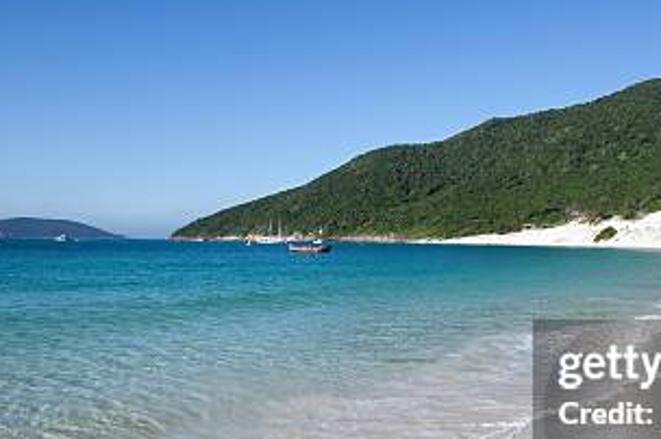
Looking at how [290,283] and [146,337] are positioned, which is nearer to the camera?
[146,337]

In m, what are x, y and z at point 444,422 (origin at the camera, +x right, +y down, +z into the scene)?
(1.47, 2.60, 9.34)

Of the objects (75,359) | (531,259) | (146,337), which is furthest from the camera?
(531,259)

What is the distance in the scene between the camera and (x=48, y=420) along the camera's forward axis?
33.2ft

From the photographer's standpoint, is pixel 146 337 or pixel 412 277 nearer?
pixel 146 337

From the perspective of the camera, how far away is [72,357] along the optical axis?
51.1ft

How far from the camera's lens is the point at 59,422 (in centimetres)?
999

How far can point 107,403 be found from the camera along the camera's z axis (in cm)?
1112

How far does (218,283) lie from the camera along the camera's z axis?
41263 millimetres

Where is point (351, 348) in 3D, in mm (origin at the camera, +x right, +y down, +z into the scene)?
(488, 2841, 16266)

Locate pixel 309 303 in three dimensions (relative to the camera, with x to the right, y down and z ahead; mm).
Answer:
(-685, 3107, 27592)

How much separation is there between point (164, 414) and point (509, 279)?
108 feet

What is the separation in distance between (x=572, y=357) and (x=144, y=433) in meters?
8.33

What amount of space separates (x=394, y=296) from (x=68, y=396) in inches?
776

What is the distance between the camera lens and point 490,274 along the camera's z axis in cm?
4626

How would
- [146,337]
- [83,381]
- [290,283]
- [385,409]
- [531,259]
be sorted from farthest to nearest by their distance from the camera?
[531,259] → [290,283] → [146,337] → [83,381] → [385,409]

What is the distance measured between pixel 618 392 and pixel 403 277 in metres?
34.5

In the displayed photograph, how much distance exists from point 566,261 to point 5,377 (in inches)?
2148

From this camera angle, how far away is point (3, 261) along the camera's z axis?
237 feet

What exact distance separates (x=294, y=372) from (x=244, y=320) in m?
8.94

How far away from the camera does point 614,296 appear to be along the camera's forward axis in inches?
1042

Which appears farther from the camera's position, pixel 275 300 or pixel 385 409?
pixel 275 300

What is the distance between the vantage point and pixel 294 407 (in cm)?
1069
